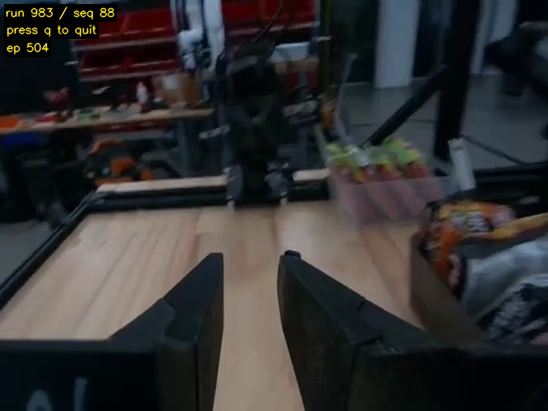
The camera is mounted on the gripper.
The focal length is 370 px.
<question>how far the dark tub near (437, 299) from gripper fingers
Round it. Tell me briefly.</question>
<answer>The separation between the fingertips and the dark tub near (437, 299) measures 33 centimetres.</answer>
